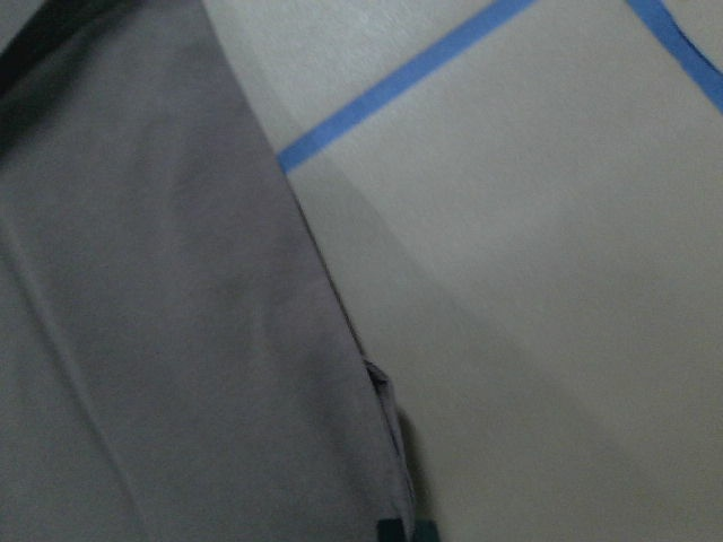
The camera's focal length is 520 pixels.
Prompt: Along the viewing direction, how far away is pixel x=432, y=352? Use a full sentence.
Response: In camera coordinates, pixel x=432, y=352 has a depth of 20.0 centimeters.

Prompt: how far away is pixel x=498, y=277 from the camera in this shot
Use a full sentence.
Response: In camera coordinates, pixel x=498, y=277 has a depth of 19.8 centimeters.

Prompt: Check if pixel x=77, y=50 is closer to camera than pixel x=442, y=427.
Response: No.

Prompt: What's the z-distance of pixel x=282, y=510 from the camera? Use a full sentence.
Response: Pixel x=282, y=510 is at a depth of 20.3 centimeters.

